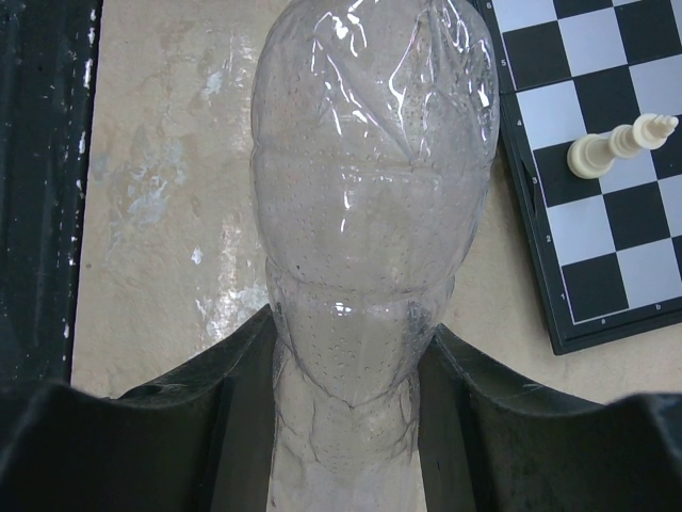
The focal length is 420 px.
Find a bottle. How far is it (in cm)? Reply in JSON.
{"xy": [375, 109], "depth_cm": 7.7}
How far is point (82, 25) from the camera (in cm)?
25.4
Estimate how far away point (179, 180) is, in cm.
25.8
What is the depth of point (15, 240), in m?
0.250
